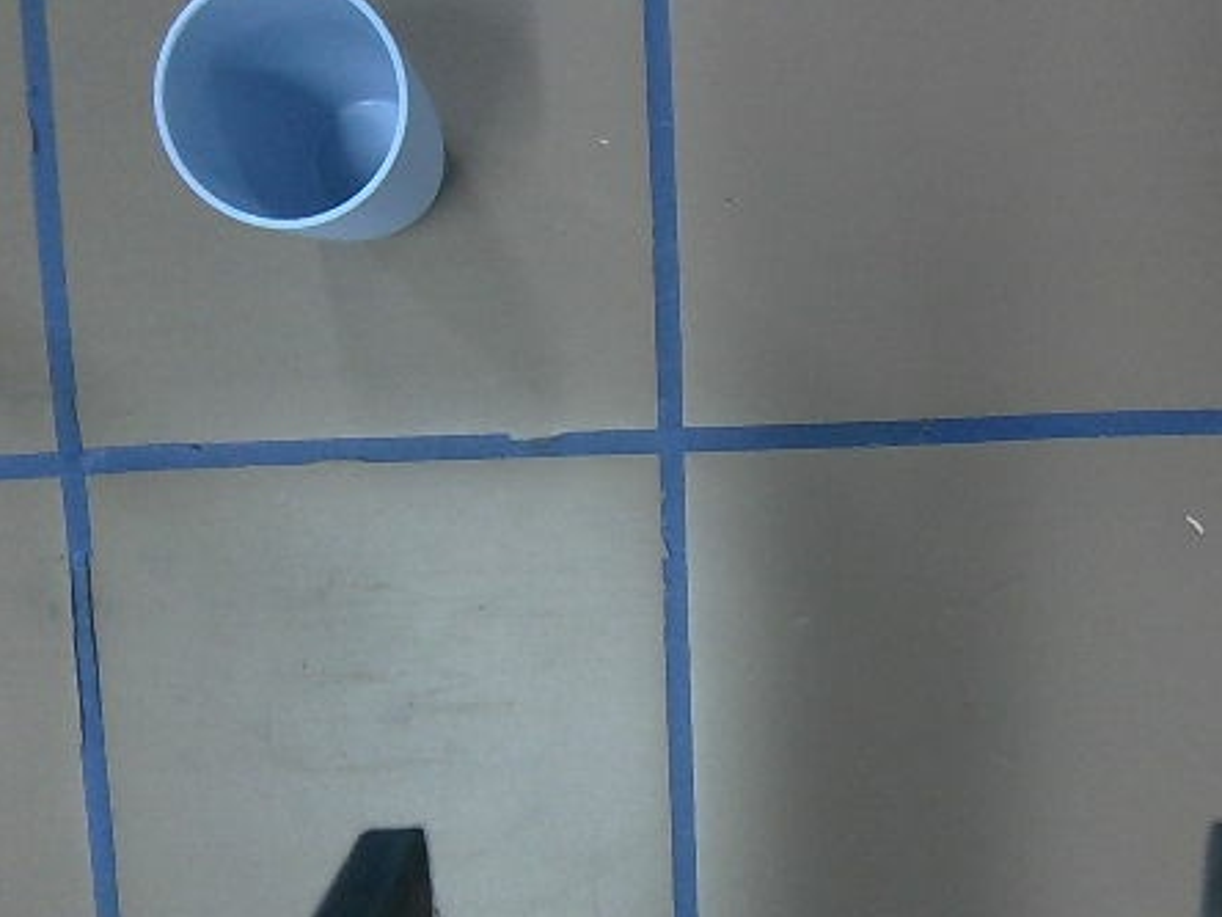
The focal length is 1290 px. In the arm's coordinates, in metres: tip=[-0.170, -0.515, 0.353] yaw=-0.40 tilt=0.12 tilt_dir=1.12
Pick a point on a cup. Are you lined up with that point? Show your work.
Cup: at (298, 122)
Going straight down, the gripper lands at: (766, 563)
Offset right in the image ≈ -0.174 m
Offset up in the image ≈ 0.171 m
Image right, in the arm's axes = (cos(yaw), sin(yaw)) = (cos(-0.40), sin(-0.40)) = (0.921, -0.389)
Image up, in the arm's axes = (-sin(yaw), cos(yaw)) = (0.389, 0.921)
Move = offset right × image right + offset up × image up = -0.174 × (0.921, -0.389) + 0.171 × (0.389, 0.921) = (-0.094, 0.225) m
Goal = tip + move = (-0.170, -0.515) + (-0.094, 0.225) = (-0.264, -0.290) m
Distance to move = √((-0.094)² + 0.225²) = 0.244 m
Lined up (within 0.02 m)? 0.244 ≥ 0.02, so no
